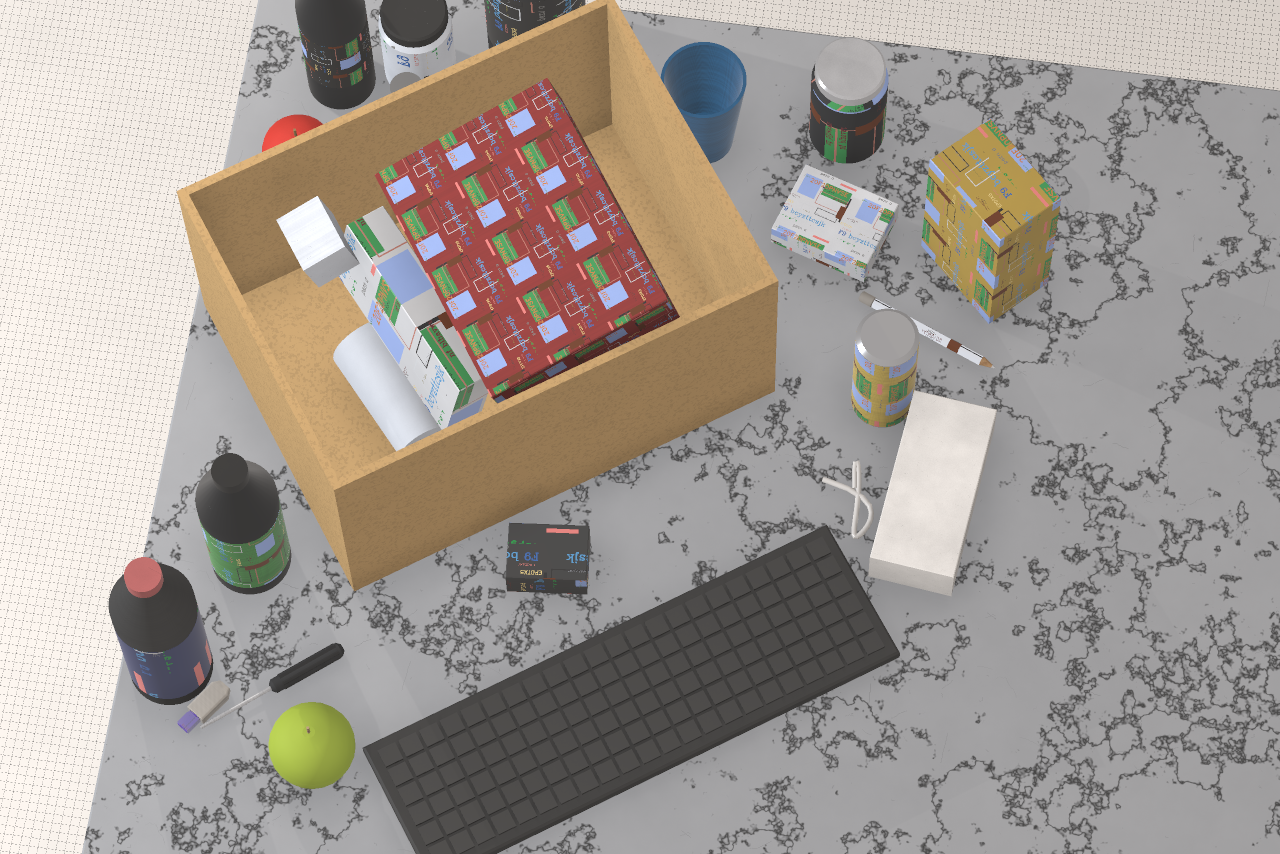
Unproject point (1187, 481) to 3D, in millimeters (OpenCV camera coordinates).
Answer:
(464, 46, 3773)

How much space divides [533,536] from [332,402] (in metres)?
0.224

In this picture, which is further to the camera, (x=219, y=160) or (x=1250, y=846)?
(x=219, y=160)

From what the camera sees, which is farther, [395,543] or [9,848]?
[9,848]

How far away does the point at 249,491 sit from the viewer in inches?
141.95

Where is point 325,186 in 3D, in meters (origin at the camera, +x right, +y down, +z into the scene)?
(-0.265, -0.203, 3.754)

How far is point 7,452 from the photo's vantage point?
4462 millimetres

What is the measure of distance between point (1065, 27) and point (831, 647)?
114.9 cm

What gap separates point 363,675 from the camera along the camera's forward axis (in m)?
3.714

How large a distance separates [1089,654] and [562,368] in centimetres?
50.9

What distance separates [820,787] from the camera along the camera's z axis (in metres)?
3.669

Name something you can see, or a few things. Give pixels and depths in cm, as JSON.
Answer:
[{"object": "box", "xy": [411, 319], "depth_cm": 366.1}, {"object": "screwdriver", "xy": [292, 675], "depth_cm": 370.1}]

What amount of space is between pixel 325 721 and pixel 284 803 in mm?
88

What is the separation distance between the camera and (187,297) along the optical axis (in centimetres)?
452.8

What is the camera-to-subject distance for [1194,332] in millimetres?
3829

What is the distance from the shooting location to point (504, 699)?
3.689 m

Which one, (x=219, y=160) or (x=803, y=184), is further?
(x=219, y=160)

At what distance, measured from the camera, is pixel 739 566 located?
3.748 m
